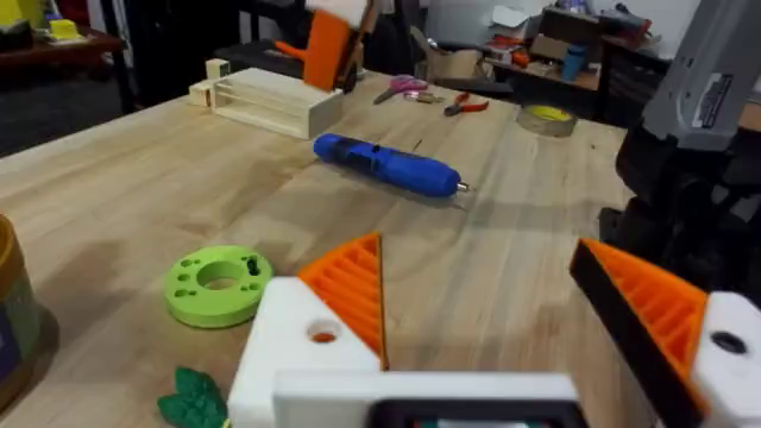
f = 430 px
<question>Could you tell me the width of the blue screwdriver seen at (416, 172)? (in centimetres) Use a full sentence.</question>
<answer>The span of the blue screwdriver seen at (416, 172) from edge to edge is 4.1 centimetres.</answer>
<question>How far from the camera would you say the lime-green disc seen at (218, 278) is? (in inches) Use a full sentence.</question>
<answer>Seen from the camera, the lime-green disc seen at (218, 278) lies at a depth of 15.3 inches.</answer>
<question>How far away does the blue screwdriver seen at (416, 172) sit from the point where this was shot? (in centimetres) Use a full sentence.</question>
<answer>In camera coordinates, the blue screwdriver seen at (416, 172) has a depth of 54.0 centimetres.</answer>
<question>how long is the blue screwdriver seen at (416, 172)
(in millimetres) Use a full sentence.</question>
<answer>Measured along its longest side, the blue screwdriver seen at (416, 172) is about 219 millimetres.</answer>
